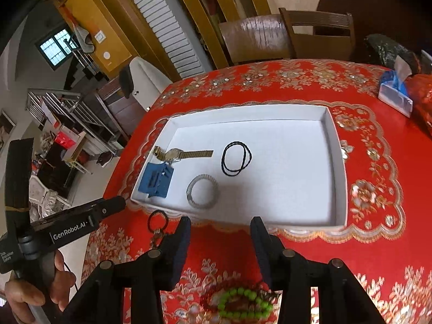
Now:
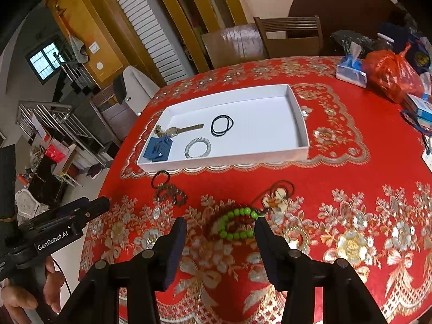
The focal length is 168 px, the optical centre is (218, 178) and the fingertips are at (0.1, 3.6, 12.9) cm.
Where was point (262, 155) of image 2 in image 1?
[284, 224]
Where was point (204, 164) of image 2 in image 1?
[209, 219]
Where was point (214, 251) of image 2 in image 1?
[212, 321]
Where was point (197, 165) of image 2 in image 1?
[200, 217]
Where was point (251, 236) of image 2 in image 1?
[251, 318]
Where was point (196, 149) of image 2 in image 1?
[201, 190]
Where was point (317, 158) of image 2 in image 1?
[349, 229]
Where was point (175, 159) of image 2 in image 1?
[175, 201]
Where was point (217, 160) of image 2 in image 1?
[225, 218]
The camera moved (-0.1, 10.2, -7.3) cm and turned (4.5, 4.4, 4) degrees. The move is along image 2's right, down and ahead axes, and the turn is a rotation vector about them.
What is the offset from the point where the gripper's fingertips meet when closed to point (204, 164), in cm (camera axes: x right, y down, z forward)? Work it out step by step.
Same point in image 1: (209, 219)
Lens distortion: small
Corrected for the turn = (209, 219) rotated by (-4.5, -4.4, -4) degrees = (199, 235)
Shift in y = 235 − 164 = 71 px
Pixels from centre = 235 − 178 = 57 px
Depth = (focal length × move down − pixels from centre × move ahead) ÷ shift = (168 × 10.2 − 57 × (-7.3)) ÷ 71 = (1713.6 − (-416.1)) ÷ 71 = 2129.7 ÷ 71 = 30.0 cm
Right of the camera ≈ -2.4 cm
Down from the camera ≈ -2.7 cm
Offset = (right, down, depth) − fingertips = (-2.4, -2.7, 30.0) − (0.1, 3.6, 12.9) = (-2.5, -6.3, 17.1) cm
Would closing now pinch that exact spot? no
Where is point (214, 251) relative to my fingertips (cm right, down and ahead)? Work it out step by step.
Same point in image 1: (212, 321)
Lens distortion: too large to triangulate
Depth by eye ≈ 22.1 cm
Right of the camera ≈ -0.5 cm
Down from the camera ≈ 10.1 cm
Offset = (right, down, depth) − fingertips = (-0.5, 10.1, 22.1) − (0.1, 3.6, 12.9) = (-0.6, 6.5, 9.2) cm
Would closing now pinch that exact spot? no
